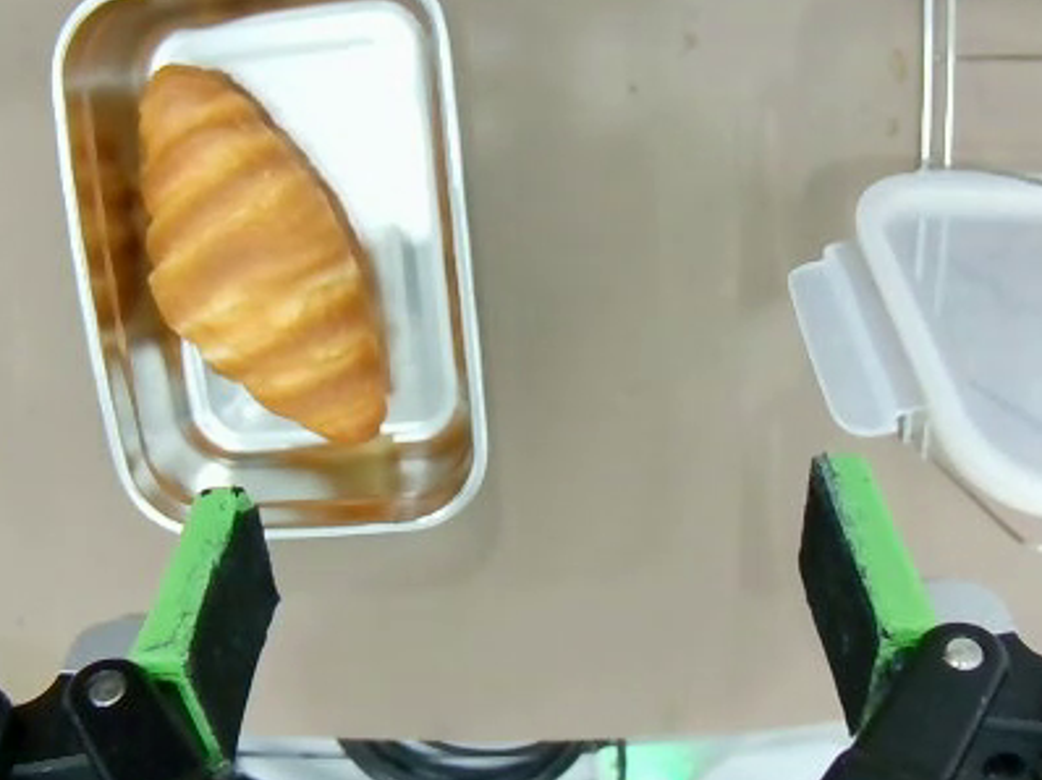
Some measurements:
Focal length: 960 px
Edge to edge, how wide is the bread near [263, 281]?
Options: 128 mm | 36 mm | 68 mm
68 mm
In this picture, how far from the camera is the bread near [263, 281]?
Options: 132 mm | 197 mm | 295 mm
295 mm
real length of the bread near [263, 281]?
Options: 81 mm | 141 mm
141 mm
